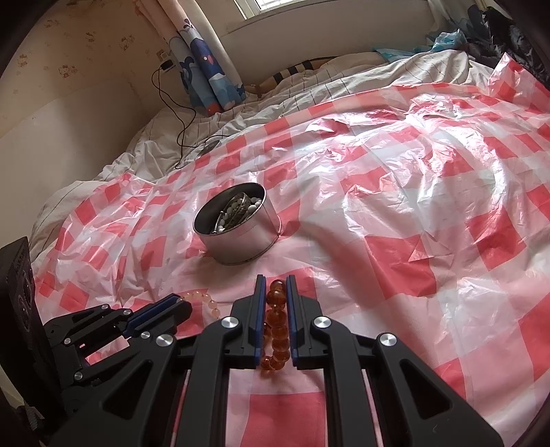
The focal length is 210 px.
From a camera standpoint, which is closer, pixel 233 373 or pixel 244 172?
pixel 233 373

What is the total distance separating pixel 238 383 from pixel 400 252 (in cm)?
16.7

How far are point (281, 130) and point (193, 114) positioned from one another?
57.1cm

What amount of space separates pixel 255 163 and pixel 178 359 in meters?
0.365

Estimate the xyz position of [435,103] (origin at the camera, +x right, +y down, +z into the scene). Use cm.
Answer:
(34.9, -27.8, 29.8)

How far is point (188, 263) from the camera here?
26.0cm

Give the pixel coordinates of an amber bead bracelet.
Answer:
[275, 320]

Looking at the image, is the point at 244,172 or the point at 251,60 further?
the point at 251,60

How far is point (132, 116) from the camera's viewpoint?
844mm

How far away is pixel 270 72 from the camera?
808 mm

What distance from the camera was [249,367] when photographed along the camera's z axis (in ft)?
0.219

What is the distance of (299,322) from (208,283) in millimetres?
169

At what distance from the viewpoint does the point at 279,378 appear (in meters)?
0.126

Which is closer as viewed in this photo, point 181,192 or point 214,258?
point 214,258

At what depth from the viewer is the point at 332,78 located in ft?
1.995

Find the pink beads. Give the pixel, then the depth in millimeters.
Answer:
[206, 301], 199 millimeters

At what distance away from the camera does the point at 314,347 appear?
0.069m

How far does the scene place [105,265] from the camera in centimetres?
33.2

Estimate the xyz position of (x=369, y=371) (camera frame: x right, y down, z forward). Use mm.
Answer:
(36, 54, 62)
